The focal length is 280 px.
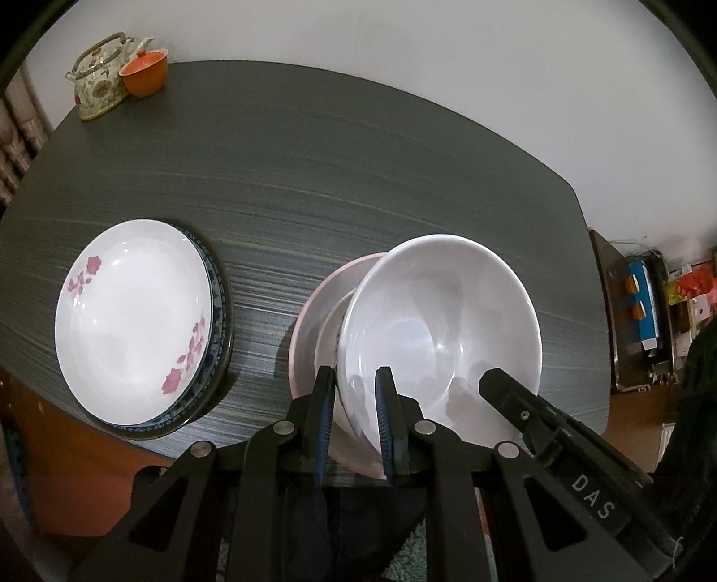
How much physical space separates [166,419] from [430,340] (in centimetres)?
22.2

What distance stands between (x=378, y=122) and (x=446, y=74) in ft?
0.64

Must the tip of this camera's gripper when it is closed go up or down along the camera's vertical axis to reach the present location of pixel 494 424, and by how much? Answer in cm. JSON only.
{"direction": "down", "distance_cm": 4.1}

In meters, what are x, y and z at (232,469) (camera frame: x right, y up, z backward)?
(-0.035, -0.049, -0.062)

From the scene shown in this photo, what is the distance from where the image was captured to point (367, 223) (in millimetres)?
291

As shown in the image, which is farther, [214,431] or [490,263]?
[214,431]

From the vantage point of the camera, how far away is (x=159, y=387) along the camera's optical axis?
0.20 metres

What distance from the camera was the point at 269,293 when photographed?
25.0 cm

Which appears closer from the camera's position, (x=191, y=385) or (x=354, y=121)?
(x=191, y=385)

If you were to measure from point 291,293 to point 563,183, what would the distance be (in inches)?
23.10

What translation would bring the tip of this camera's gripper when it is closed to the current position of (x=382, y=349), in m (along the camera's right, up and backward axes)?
(0.016, 0.004, -0.034)

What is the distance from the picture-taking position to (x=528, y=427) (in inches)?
4.41

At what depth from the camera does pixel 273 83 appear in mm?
326

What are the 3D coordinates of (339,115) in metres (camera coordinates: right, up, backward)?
(-0.023, 0.253, -0.328)

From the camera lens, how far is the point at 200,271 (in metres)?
0.22

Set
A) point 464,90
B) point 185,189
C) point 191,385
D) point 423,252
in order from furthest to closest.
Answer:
point 464,90
point 185,189
point 191,385
point 423,252

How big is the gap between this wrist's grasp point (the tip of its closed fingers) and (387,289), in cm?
5.2

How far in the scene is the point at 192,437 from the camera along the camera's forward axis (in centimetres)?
20.0

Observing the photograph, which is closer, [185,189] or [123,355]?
[123,355]

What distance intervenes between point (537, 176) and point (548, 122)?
0.14 m

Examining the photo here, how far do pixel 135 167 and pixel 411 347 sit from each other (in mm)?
386

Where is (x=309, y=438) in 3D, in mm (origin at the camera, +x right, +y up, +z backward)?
(-14, -43, -76)

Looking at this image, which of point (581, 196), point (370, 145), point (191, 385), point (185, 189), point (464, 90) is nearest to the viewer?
point (191, 385)

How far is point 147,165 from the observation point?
25.1 cm

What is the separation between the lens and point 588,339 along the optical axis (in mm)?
346

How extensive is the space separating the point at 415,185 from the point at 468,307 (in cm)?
20.4

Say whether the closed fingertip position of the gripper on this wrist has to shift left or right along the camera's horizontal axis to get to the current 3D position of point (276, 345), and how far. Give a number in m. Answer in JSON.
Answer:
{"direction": "left", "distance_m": 0.071}
